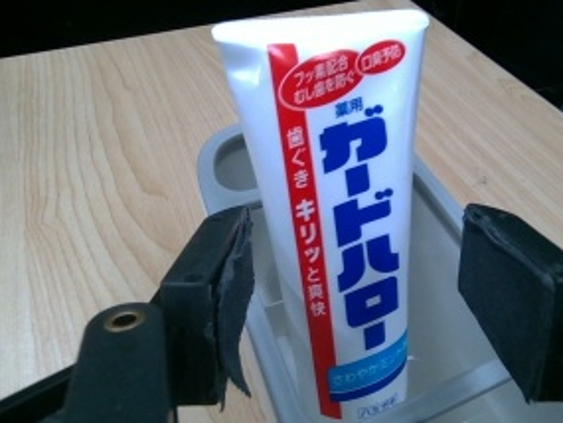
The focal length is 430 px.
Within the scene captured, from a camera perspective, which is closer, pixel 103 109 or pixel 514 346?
pixel 514 346

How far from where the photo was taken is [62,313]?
9.38 inches

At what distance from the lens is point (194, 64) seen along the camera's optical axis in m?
0.39

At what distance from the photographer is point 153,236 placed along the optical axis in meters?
0.27

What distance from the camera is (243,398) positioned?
20.6 cm

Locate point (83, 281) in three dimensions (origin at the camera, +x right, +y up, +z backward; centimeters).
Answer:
(-10.9, -3.9, -25.0)

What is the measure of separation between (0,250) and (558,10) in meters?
1.32

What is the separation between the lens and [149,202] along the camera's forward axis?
28.6cm

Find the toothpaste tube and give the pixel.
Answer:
(332, 214)

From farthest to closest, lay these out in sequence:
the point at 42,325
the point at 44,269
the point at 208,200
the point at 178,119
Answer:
the point at 178,119 > the point at 44,269 > the point at 42,325 > the point at 208,200

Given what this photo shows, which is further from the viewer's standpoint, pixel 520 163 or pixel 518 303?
pixel 520 163

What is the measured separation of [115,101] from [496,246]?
1.115 ft

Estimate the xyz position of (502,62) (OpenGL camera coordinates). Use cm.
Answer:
(66.5, 44.9, -122.3)

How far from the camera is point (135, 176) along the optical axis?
30.1 centimetres

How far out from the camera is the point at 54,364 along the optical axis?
0.725 ft

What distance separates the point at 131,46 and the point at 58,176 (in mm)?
169

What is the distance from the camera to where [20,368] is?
0.22m

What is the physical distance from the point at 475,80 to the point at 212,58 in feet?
0.79
